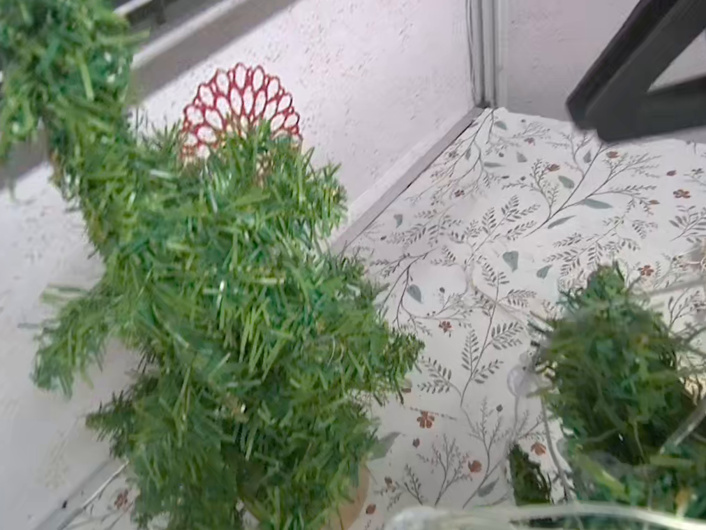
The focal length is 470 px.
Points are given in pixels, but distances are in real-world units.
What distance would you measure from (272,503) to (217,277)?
0.367 feet

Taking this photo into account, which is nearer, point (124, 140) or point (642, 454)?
point (642, 454)

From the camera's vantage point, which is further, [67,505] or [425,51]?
[425,51]

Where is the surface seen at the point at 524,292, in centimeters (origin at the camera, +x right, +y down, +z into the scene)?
(18.5, 2.9, 50.8)

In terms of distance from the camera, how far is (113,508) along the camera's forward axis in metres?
0.45

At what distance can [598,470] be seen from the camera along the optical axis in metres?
0.14

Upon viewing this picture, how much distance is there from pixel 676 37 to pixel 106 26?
0.19 metres

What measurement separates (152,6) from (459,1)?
0.54m

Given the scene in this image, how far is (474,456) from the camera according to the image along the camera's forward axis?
0.40 metres

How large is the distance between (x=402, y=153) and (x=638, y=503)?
2.075 feet

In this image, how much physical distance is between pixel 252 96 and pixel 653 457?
48.0 centimetres

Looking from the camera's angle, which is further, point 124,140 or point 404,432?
point 404,432

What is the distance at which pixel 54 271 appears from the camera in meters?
0.42

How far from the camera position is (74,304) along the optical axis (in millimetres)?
241

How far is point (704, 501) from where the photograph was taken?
0.410 ft

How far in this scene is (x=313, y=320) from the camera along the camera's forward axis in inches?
9.01

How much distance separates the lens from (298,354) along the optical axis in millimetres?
232

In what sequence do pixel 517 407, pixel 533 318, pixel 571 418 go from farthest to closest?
pixel 533 318 > pixel 517 407 > pixel 571 418

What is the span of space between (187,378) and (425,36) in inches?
23.82

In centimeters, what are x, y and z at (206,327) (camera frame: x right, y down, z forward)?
(-7.3, 2.9, 23.0)

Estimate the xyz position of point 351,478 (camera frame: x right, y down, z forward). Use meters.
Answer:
(-0.001, 0.102, 0.232)

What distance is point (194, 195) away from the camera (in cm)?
22.6

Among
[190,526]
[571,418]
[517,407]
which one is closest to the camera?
[571,418]
